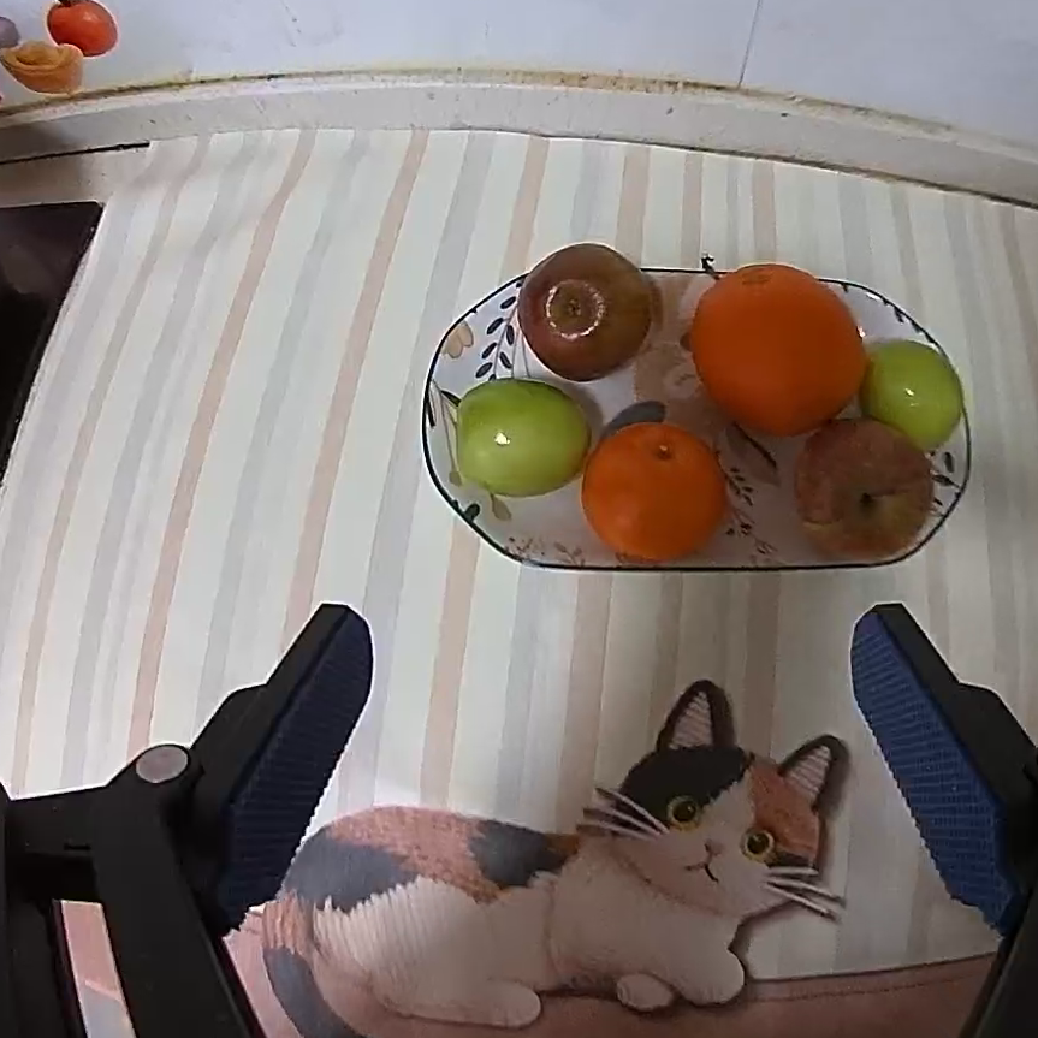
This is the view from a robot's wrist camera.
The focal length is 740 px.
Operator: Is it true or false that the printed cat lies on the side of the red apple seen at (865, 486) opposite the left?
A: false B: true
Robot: A: false
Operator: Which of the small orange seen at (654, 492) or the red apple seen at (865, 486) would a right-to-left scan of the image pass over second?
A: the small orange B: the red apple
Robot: A: the small orange
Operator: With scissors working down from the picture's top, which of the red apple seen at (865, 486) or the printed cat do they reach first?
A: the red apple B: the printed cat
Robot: A: the red apple
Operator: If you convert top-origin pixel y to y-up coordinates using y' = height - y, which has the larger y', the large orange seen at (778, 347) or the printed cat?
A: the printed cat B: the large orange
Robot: B: the large orange
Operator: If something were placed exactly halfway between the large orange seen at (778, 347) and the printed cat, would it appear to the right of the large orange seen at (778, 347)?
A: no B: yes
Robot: A: no
